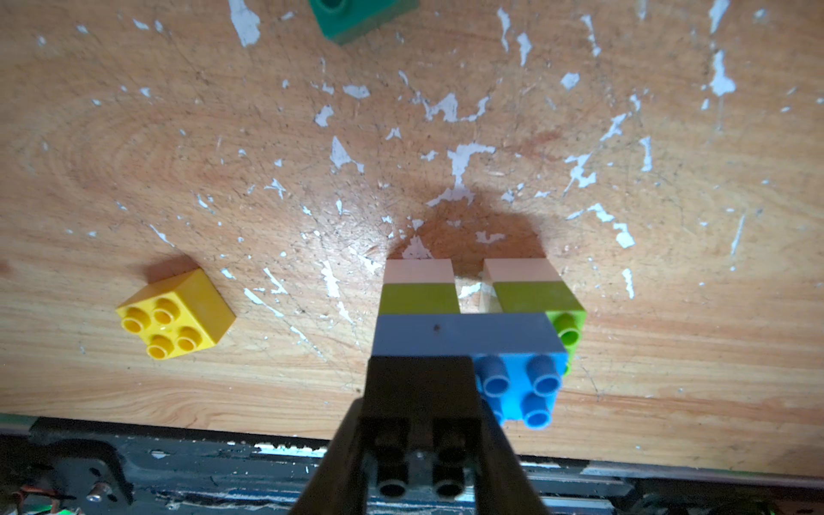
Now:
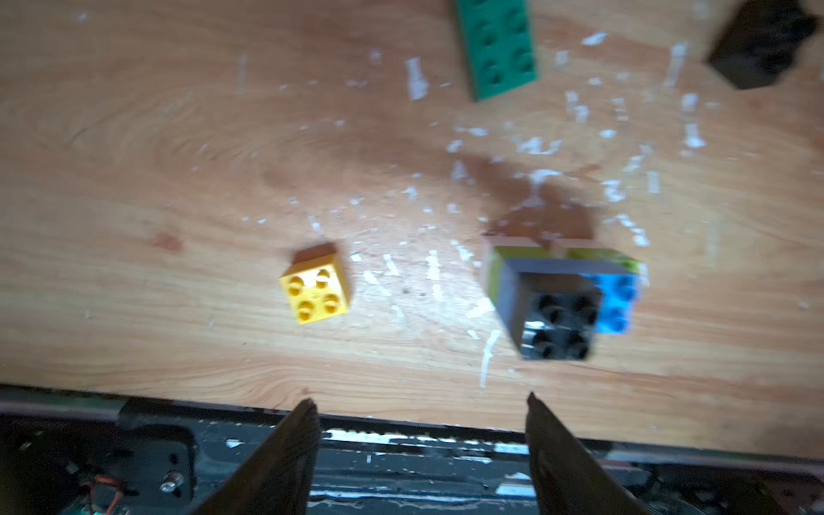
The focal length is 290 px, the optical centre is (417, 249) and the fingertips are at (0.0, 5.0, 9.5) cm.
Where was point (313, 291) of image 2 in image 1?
[159, 325]
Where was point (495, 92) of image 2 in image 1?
[344, 22]
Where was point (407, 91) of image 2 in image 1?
[230, 32]
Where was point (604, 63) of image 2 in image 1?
out of view
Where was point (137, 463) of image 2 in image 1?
[63, 474]
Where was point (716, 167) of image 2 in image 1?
[757, 124]
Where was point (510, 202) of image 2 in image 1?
[422, 195]
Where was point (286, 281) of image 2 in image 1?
[123, 313]
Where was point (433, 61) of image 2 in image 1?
out of view
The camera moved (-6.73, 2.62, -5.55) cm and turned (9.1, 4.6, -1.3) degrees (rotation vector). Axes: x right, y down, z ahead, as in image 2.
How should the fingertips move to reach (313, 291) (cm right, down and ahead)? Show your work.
Same point in image 1: (159, 325)
Lens distortion: small
Without the rotation = (159, 325) rotated by (-9.1, -4.6, 1.3) degrees = (94, 379)
Shift in x = 94 − 313 = -219 px
Pixels from centre = 94 − 417 = -323 px
Depth = (focal length × move right − pixels from centre × move ahead) ÷ shift = (290 × (-6.73) − (-323) × (-5.55)) ÷ (-219) = (-1951.7 − 1792.65) ÷ (-219) = -3744.35 ÷ (-219) = 17.1 cm
Right of the camera ≈ -6.2 cm
Down from the camera ≈ 2.3 cm
From the fingertips = (right, down, depth) − fingertips = (-6.2, 2.3, 17.1) − (0.0, 5.0, 9.5) = (-6.2, -2.7, 7.6) cm
Would closing now pinch that exact spot? no
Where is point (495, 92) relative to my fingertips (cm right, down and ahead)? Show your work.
Same point in image 1: (344, 22)
Lens distortion: small
Without the rotation = (344, 22) rotated by (-9.1, -4.6, 1.3) degrees = (332, 83)
Shift in x = 332 − 495 = -163 px
Pixels from centre = 332 − 417 = -85 px
Depth = (focal length × move right − pixels from centre × move ahead) ÷ shift = (290 × (-6.73) − (-85) × (-5.55)) ÷ (-163) = (-1951.7 − 471.75) ÷ (-163) = -2423.45 ÷ (-163) = 14.9 cm
Right of the camera ≈ 4.0 cm
Down from the camera ≈ -7.7 cm
From the fingertips = (right, down, depth) − fingertips = (4.0, -7.7, 14.9) − (0.0, 5.0, 9.5) = (4.0, -12.7, 5.4) cm
Would closing now pinch that exact spot? no
